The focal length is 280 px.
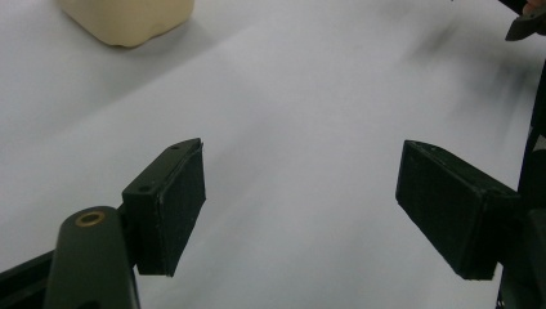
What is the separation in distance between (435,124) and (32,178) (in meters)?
0.317

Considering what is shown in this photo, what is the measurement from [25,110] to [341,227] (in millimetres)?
214

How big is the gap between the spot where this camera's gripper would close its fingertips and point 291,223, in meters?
0.085

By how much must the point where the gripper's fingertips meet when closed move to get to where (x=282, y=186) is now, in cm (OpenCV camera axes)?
(-0.3, 2.0, 8.4)

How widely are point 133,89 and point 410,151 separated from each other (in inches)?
7.12

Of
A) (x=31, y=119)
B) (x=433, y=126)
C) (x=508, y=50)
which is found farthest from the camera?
(x=508, y=50)

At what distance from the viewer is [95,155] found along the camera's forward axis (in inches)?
6.61

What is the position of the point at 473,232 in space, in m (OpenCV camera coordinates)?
(0.051, 0.020, 0.070)

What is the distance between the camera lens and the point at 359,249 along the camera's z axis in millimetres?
192

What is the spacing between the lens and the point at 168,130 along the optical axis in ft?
0.618

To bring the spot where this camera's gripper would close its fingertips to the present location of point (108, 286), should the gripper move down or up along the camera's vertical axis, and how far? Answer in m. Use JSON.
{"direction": "down", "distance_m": 0.022}

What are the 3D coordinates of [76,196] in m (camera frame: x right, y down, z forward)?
(-0.110, 0.023, 0.155)

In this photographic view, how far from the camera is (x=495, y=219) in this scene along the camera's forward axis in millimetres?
69

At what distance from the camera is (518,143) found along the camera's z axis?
292 mm

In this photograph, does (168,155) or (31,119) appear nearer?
(168,155)

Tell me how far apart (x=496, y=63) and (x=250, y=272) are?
0.393m

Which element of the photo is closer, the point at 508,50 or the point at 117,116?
the point at 117,116

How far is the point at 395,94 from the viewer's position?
273 millimetres

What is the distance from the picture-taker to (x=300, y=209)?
192mm

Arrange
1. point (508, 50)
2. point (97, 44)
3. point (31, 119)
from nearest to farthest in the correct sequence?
point (31, 119)
point (97, 44)
point (508, 50)

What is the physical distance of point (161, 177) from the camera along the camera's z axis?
7.6 centimetres

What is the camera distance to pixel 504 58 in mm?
360

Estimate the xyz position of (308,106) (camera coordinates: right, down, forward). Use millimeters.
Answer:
(29, -41, 234)

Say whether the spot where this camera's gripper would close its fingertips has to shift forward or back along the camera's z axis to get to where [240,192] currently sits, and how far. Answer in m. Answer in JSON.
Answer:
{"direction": "forward", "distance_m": 0.073}

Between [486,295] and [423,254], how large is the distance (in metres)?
0.056

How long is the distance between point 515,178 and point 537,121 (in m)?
0.105
